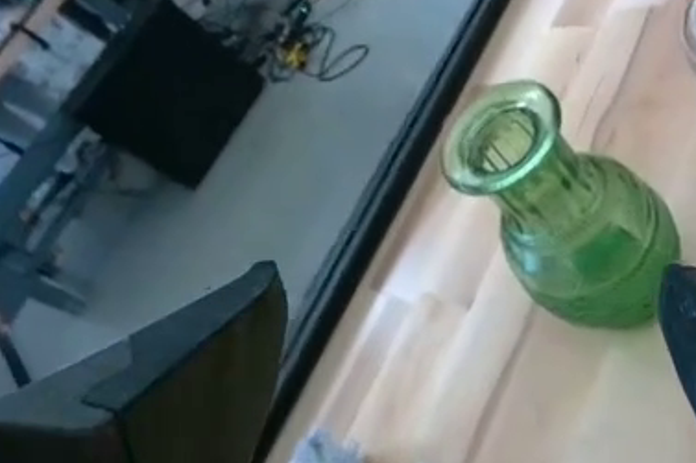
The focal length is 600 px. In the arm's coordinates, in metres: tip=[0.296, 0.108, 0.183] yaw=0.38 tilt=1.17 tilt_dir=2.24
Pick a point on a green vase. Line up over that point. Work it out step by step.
Green vase: pixel (567, 233)
Spot straight below the gripper: below the picture
Error right in the picture: about -0.015 m
Error up in the picture: about 0.089 m
Picture right, in the arm's axes = (cos(yaw), sin(yaw)) = (cos(0.38), sin(0.38)) = (0.929, 0.371)
Picture up, in the arm's axes = (-sin(yaw), cos(yaw)) = (-0.371, 0.929)
Move = error right * picture right + error up * picture up = -0.015 * (0.929, 0.371) + 0.089 * (-0.371, 0.929) = (-0.047, 0.077) m
New position = tip + move = (0.296, 0.108) + (-0.047, 0.077) = (0.249, 0.185) m
Length of the move = sqrt((-0.047)^2 + 0.077^2) = 0.090 m
Lined up before moving (within 0.02 m)? 0.090 >= 0.02, so no
